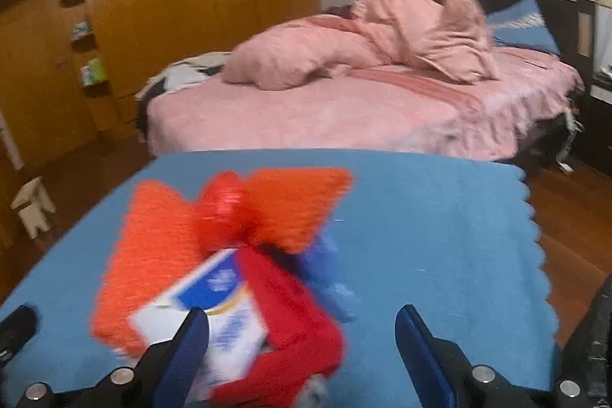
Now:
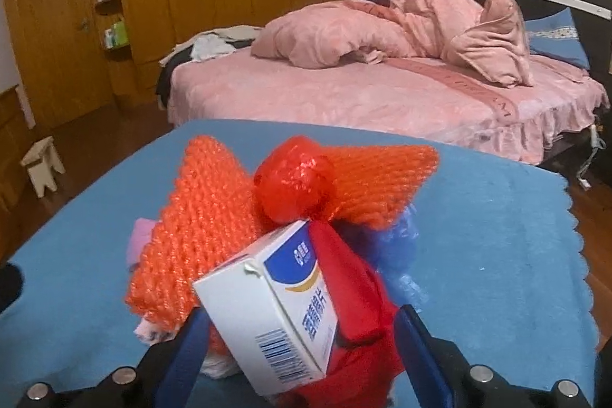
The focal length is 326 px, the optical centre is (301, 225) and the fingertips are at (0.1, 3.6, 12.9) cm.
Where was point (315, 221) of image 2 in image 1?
[242, 248]
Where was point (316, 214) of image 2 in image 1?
[242, 241]
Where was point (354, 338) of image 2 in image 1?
[278, 347]
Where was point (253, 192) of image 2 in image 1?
[194, 225]
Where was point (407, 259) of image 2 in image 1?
[331, 272]
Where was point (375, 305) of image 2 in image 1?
[301, 316]
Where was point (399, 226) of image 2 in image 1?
[314, 246]
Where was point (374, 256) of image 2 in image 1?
[302, 271]
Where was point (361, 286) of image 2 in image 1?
[286, 301]
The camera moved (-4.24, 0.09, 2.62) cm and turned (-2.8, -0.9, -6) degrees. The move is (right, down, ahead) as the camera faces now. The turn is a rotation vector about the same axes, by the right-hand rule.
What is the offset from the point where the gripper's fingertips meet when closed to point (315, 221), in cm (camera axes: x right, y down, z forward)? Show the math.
Match in image 1: (242, 248)
Lens distortion: small
Without the rotation = (242, 248) rotated by (2.8, 0.9, 6) degrees = (246, 226)
Parallax in x = 246 − 315 = -69 px
Pixels from centre = 246 − 301 = -55 px
Depth = (focal length × move right − pixels from centre × move ahead) ÷ parallax = (326 × (-4.24) − (-55) × 2.62) ÷ (-69) = (-1382.24 − (-144.1)) ÷ (-69) = -1238.14 ÷ (-69) = 17.9 cm
Right of the camera = (x − centre x) × depth ÷ focal length = (315 − 301) × 17.9 ÷ 326 = 0.8 cm
Down from the camera = (y − centre y) × depth ÷ focal length = (221 − 225) × 17.9 ÷ 326 = -0.2 cm
From the fingertips = (right, down, depth) − fingertips = (0.8, -0.2, 17.9) − (0.1, 3.6, 12.9) = (0.7, -3.8, 5.0) cm
Between the fingers? no
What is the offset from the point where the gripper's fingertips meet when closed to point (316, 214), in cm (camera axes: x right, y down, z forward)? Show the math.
Match in image 1: (242, 241)
Lens distortion: small
Without the rotation = (242, 241) rotated by (2.8, 0.9, 6) degrees = (247, 219)
Parallax in x = 247 − 316 = -69 px
Pixels from centre = 247 − 301 = -54 px
Depth = (focal length × move right − pixels from centre × move ahead) ÷ parallax = (326 × (-4.24) − (-54) × 2.62) ÷ (-69) = (-1382.24 − (-141.48)) ÷ (-69) = -1240.76 ÷ (-69) = 18.0 cm
Right of the camera = (x − centre x) × depth ÷ focal length = (316 − 301) × 18.0 ÷ 326 = 0.8 cm
Down from the camera = (y − centre y) × depth ÷ focal length = (214 − 225) × 18.0 ÷ 326 = -0.6 cm
From the fingertips = (right, down, depth) − fingertips = (0.8, -0.6, 18.0) − (0.1, 3.6, 12.9) = (0.7, -4.2, 5.1) cm
Between the fingers? no
